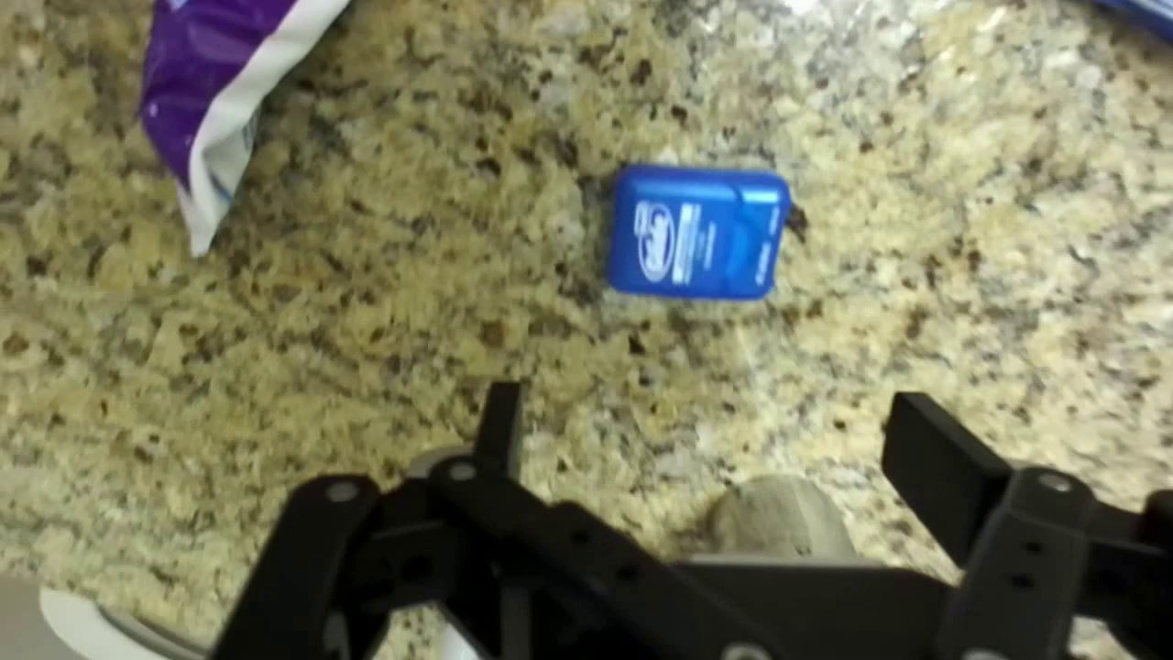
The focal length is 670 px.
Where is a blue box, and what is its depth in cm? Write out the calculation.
Location: (698, 216)
Endpoints: (613, 228), (780, 237)
Apparent size = sqrt((780 - 613)^2 + (237 - 228)^2) = 167 px
Actual size: about 4.6 cm
Distance = focal length * actual size / apparent size = 670 * 4.6 / 167 = 18.5 cm
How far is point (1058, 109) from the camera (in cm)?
18.8
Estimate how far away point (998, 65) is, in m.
0.183
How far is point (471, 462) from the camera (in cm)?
11.7
